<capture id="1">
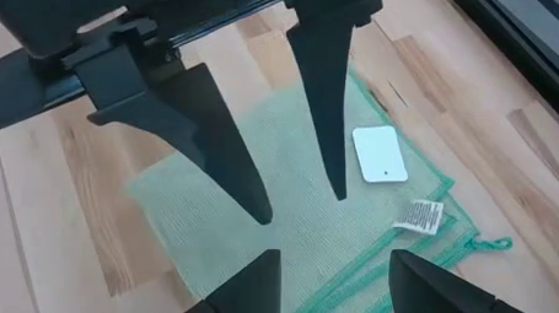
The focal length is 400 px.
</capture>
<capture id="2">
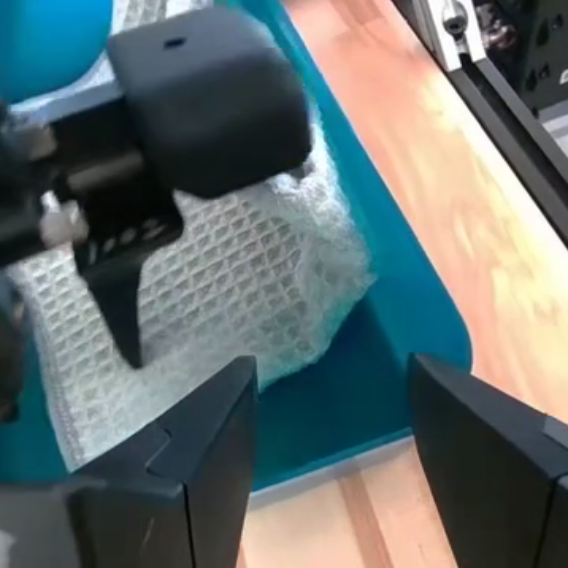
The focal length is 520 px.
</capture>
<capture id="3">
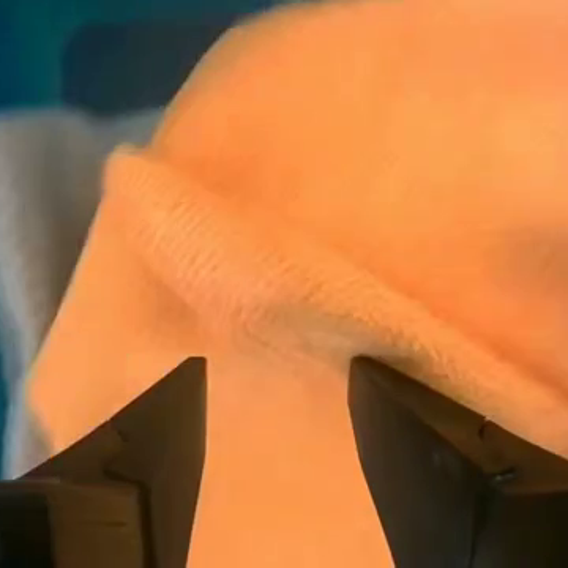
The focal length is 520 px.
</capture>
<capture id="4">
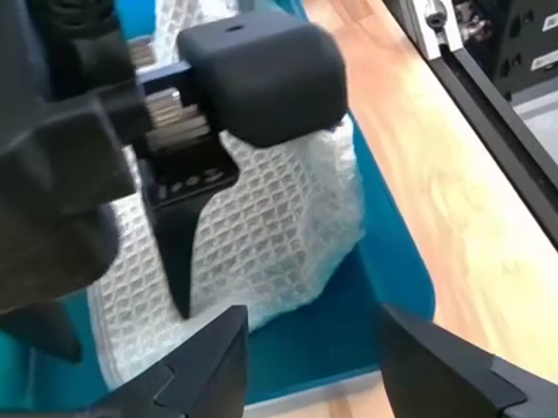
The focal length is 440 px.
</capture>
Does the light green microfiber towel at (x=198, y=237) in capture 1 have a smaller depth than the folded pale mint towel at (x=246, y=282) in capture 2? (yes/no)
no
